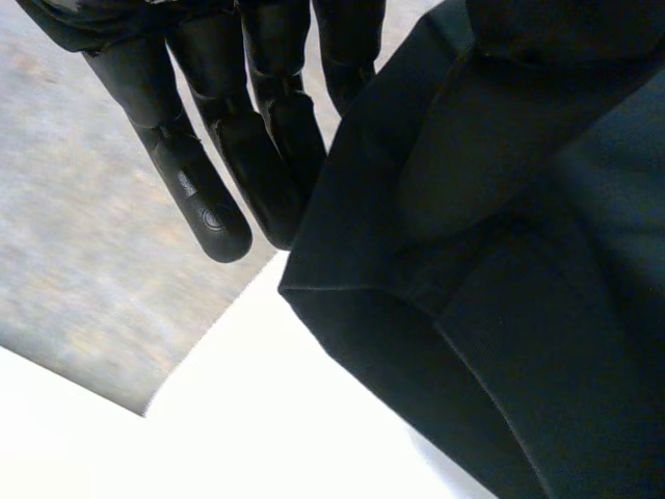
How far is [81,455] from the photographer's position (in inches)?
19.59

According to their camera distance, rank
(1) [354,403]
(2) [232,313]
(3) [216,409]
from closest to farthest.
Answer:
(1) [354,403], (3) [216,409], (2) [232,313]

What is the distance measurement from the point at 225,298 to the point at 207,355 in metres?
0.093

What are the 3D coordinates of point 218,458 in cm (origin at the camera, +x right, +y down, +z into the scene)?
(-12.0, 21.6, 42.5)

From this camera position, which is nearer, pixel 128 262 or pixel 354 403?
pixel 354 403

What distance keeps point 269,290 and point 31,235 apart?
32.1cm

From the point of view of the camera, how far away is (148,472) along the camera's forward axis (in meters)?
0.501

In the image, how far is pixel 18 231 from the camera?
52.7 cm

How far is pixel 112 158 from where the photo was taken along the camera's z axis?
1.778ft

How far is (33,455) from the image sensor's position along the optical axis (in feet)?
1.493

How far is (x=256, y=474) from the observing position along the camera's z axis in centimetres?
37.5

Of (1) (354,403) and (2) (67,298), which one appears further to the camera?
(2) (67,298)

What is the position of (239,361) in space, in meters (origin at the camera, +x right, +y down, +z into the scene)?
(-0.120, 0.139, 0.521)

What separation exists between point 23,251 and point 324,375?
44.1cm

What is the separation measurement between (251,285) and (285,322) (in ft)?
0.514

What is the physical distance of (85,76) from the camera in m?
0.508

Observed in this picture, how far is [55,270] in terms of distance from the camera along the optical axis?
1.820 ft

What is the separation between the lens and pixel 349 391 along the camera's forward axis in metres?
0.373

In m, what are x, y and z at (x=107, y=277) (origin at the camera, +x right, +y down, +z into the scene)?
(-0.323, 0.034, 0.579)

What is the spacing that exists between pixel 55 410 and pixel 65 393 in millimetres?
38

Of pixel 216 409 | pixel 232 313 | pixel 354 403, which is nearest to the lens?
pixel 354 403

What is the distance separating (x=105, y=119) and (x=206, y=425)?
1.343ft

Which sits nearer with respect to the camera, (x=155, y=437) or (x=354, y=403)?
(x=354, y=403)
